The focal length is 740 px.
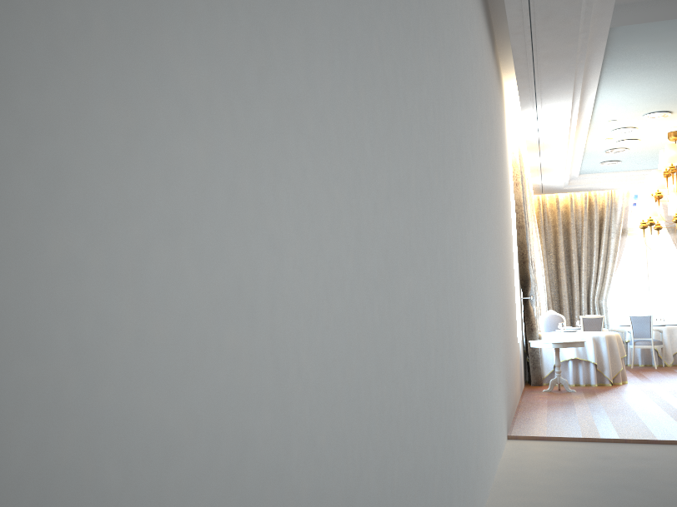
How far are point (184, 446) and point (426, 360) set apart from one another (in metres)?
2.03

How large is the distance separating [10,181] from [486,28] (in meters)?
7.41

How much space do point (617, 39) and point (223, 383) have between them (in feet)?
28.4

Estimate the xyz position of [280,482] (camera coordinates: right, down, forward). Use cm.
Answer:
(-10, 41, 132)

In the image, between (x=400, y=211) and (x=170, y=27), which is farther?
(x=400, y=211)

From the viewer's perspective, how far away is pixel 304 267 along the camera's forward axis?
151 cm

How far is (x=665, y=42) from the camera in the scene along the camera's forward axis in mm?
8749

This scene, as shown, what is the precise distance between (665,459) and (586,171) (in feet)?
37.3

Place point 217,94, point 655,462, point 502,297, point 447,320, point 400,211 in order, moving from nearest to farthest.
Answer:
point 217,94 < point 400,211 < point 447,320 < point 655,462 < point 502,297

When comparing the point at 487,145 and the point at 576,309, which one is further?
the point at 576,309

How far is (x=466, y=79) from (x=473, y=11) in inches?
45.6

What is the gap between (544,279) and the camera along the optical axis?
666 inches

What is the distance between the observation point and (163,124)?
0.97m

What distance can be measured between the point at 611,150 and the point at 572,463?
383 inches

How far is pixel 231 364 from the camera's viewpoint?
1.14m

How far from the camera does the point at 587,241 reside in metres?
18.0

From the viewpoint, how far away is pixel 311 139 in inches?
62.9

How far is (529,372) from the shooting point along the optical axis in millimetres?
12650

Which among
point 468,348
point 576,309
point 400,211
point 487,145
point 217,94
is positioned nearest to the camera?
point 217,94

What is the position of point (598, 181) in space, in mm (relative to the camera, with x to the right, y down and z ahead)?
(5992, -1680, 17322)

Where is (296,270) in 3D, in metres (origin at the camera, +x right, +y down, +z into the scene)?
(-0.08, 0.03, 1.46)

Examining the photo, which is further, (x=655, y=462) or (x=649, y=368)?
(x=649, y=368)

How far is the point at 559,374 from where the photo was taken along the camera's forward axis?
11.4 m
